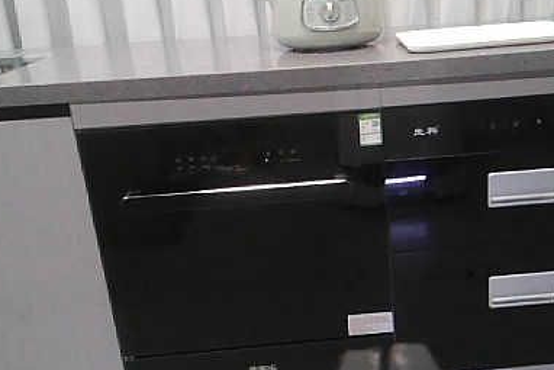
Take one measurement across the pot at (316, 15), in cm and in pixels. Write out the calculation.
Actual span ≈ 23.3 cm
Opposite edges: (273, 15), (382, 15)
Span in pixels = 382 − 273 = 109 px
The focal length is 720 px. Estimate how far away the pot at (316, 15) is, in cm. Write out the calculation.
Distance = focal length × actual span ÷ span in pixels = 720 × 23.3 ÷ 109 = 153.9 cm
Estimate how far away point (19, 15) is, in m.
1.881
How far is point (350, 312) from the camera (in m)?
1.543
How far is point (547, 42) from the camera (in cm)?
143.5
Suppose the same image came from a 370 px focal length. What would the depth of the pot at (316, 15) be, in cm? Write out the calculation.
Distance = focal length × actual span ÷ span in pixels = 370 × 23.3 ÷ 109 = 79.1 cm
